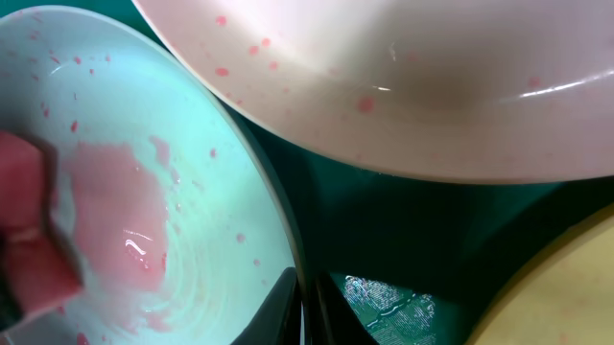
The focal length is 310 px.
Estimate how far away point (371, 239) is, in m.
0.10
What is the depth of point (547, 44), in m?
0.07
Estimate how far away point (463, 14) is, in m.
0.07
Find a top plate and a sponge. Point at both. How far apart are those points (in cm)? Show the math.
Top plate: at (444, 90), depth ≈ 7.9 cm
Sponge: at (39, 278), depth ≈ 14.7 cm
Offset in the image plane ≈ 17.7 cm
Depth offset = 14.7 - 7.9 = 6.8 cm
Straight-line distance = √(offset in the image plane² + depth offset²) = √(17.7² + 6.8²) = 19.0 cm
